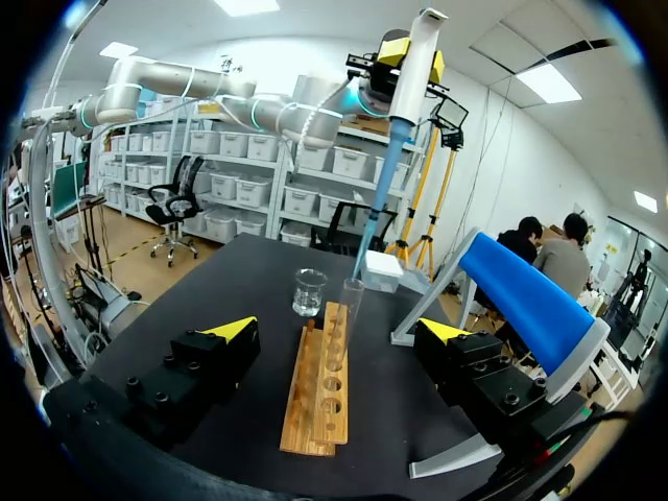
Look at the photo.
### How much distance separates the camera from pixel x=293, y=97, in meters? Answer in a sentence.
I'd say 1.56 m.

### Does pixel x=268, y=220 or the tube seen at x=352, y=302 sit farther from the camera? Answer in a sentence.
I'd go with pixel x=268, y=220.

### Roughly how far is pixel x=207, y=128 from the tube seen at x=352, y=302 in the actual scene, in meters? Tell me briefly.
Just about 2.79 m.

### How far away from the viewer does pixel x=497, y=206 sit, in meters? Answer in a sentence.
That's 2.23 m.

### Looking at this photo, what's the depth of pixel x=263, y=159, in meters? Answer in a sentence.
It's roughly 1.79 m from the lens.

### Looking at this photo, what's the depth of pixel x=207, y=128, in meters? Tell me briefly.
Close to 2.01 m.

